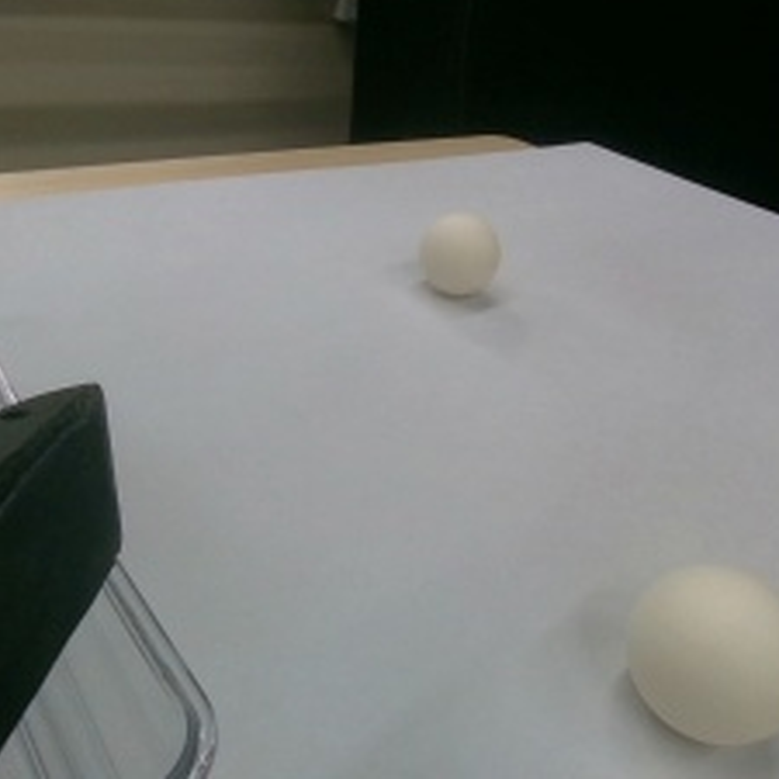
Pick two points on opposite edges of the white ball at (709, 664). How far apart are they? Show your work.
True size ≈ 3.7 cm
Edges: (659, 714), (777, 597)
Size in pixels = √((777 − 659)² + (714 − 597)²) = 166 px
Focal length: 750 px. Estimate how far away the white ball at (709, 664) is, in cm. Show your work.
Distance from the camera = focal length × true size ÷ size in pixels = 750 × 3.7 ÷ 166 = 16.7 cm
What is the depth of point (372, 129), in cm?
152.3
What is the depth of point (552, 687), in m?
0.184
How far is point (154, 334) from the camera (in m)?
0.298
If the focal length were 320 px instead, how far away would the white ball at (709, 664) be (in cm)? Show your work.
Distance from the camera = focal length × true size ÷ size in pixels = 320 × 3.7 ÷ 166 = 7.1 cm
